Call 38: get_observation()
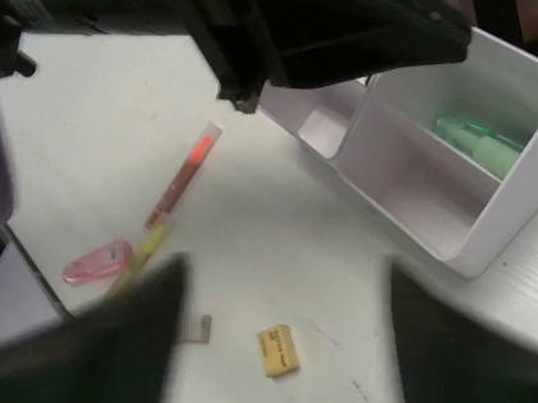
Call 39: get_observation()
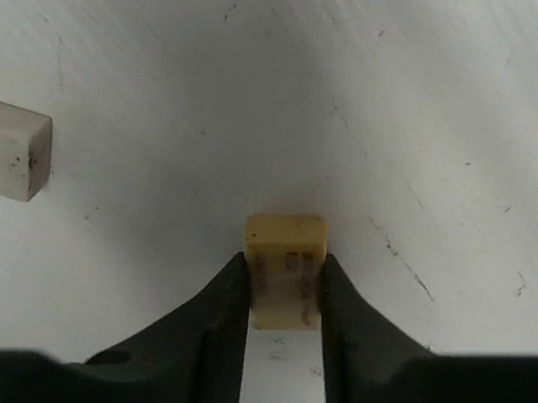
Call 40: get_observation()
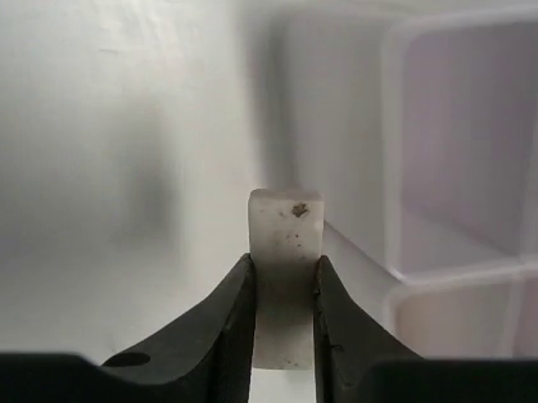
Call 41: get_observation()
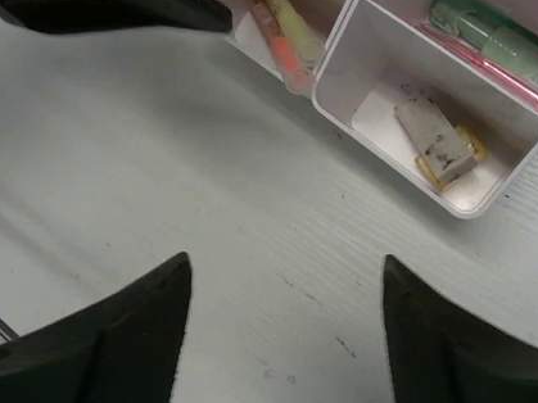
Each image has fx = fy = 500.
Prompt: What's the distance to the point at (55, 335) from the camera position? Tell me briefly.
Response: That's 3.6in.

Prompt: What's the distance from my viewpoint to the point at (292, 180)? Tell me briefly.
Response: Approximately 12.2in.

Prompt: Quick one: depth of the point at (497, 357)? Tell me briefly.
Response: I'd say 2.9in.

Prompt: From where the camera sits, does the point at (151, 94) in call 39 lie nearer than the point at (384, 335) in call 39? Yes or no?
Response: No.

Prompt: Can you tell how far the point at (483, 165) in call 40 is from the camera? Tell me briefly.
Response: Somewhere near 9.4in.

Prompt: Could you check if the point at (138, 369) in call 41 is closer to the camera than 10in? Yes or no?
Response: Yes.

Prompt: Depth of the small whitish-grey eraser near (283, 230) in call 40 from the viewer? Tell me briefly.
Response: The depth is 5.6in.

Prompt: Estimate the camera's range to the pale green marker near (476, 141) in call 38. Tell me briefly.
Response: I'd say 12.8in.

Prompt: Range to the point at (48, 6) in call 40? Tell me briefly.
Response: Roughly 6.4in from the viewpoint.

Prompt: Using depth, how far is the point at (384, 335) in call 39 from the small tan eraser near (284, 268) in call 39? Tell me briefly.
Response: Just about 2.1in.

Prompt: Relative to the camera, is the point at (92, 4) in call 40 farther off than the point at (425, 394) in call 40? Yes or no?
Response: Yes.

